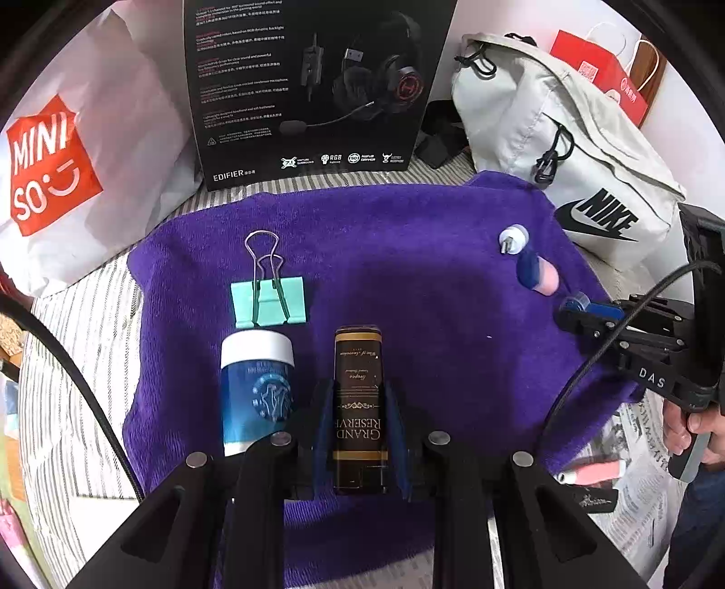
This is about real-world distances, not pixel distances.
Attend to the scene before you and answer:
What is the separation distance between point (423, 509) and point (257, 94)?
294 millimetres

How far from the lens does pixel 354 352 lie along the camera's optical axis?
127 mm

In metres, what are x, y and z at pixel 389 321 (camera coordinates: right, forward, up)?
(0.019, 0.168, -0.005)

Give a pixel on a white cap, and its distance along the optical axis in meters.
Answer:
(258,348), 0.115 meters

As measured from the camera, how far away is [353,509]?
111 mm

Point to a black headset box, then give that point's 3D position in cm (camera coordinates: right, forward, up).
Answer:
(312, 86), at (-3.6, 16.4, 18.1)

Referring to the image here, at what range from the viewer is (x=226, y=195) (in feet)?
0.72

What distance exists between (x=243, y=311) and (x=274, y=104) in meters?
0.17

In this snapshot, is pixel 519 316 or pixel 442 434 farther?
pixel 519 316

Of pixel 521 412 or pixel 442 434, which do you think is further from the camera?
pixel 521 412

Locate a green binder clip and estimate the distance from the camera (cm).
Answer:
(267, 304), 15.0 cm

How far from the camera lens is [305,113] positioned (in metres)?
0.18

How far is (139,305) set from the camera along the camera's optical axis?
0.16m

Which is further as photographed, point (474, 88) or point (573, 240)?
point (573, 240)

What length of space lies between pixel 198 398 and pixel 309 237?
12.5 centimetres

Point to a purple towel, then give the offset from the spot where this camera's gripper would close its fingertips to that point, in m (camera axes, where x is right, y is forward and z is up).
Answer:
(408,254), offset (0.037, 0.067, 0.078)

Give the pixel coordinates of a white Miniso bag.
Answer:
(67, 172)

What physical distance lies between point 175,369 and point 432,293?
0.529 ft

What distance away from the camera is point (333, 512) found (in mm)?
109

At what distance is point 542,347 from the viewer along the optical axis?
174 mm

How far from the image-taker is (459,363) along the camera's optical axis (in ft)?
0.52

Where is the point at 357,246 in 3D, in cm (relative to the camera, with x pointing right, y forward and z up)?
(0.0, 19.4, 4.8)
